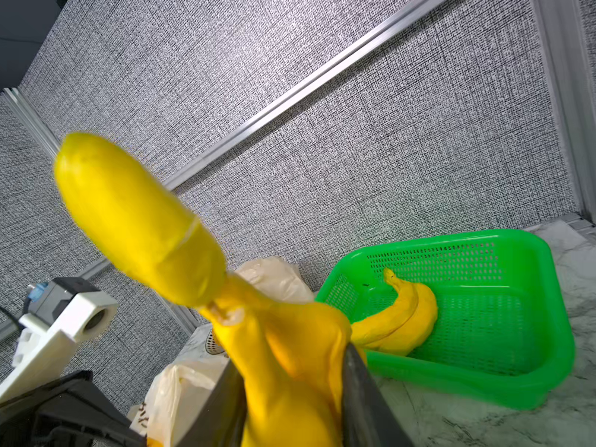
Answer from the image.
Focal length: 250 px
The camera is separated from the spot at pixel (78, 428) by 196 mm.
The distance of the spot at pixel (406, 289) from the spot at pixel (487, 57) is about 428 mm.
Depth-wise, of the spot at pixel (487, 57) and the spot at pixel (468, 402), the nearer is the spot at pixel (468, 402).
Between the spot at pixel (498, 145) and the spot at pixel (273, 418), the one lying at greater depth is the spot at pixel (498, 145).
